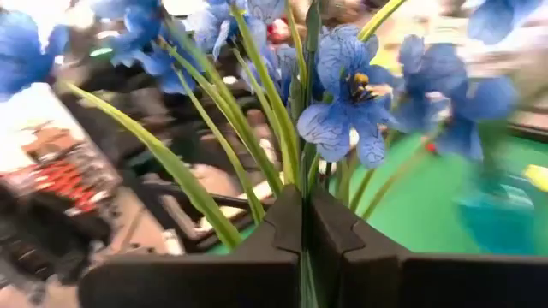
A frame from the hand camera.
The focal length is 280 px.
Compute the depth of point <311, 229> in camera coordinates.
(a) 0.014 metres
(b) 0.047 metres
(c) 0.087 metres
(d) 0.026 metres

(c) 0.087 metres

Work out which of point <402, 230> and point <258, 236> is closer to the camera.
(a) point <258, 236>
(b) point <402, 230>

(a) point <258, 236>

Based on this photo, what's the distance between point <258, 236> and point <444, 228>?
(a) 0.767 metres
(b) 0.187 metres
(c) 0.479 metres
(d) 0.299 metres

(c) 0.479 metres

